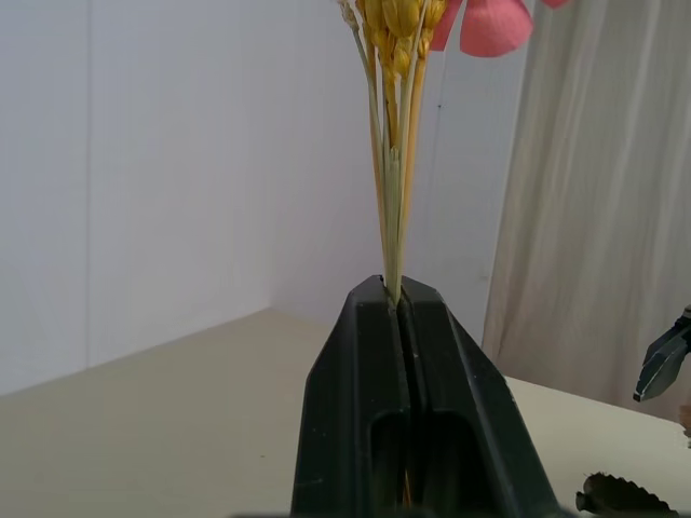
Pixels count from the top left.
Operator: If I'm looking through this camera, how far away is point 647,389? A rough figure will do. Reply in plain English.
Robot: Relative to the camera, point 647,389 sits at a depth of 23 centimeters.
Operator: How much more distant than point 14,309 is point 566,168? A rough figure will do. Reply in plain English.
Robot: Compared with point 14,309, point 566,168 is farther from the lens by 80 centimeters.
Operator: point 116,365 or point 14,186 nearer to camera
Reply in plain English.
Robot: Comparing point 116,365 and point 14,186, the smaller distance from the camera belongs to point 14,186.
